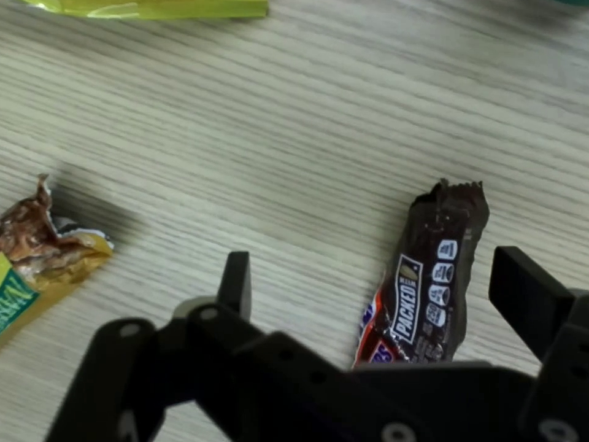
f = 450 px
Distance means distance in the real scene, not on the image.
point column 430, row 183 to point column 288, row 21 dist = 9 cm
depth of point column 415, row 272 = 17 cm
camera-to-point column 430, row 183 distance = 19 cm
